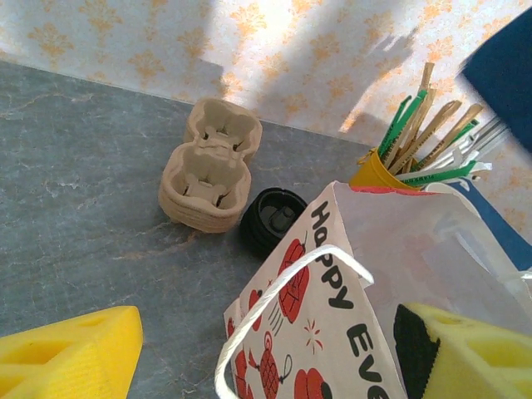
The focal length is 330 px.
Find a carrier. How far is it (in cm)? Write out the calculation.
Location: (208, 170)
Edges: (173, 151), (251, 180)
Apparent size = √((251 − 173)² + (180 − 151)²) = 83 px
Physical size ≈ 10.5 cm
Depth = focal length × physical size / apparent size = 330 × 10.5 / 83 = 41.7 cm
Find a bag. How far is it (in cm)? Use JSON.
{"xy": [332, 316], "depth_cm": 17.8}
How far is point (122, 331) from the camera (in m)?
0.083
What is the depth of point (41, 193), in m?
0.397
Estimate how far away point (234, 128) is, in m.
0.515
